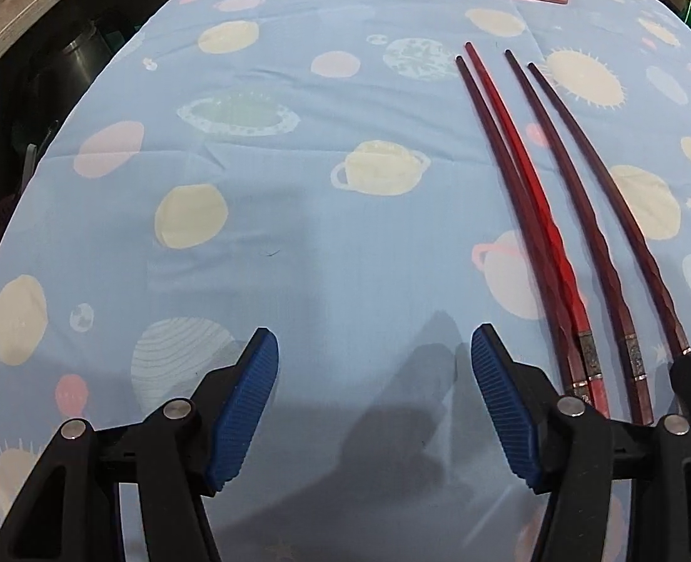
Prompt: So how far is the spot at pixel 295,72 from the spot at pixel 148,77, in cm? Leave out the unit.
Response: 10.6

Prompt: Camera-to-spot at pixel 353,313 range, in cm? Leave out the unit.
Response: 14.1

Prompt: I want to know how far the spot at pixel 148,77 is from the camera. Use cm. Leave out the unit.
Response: 20.8

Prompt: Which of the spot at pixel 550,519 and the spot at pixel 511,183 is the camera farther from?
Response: spot at pixel 511,183

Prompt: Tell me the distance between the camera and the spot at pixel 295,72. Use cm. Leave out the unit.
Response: 20.2

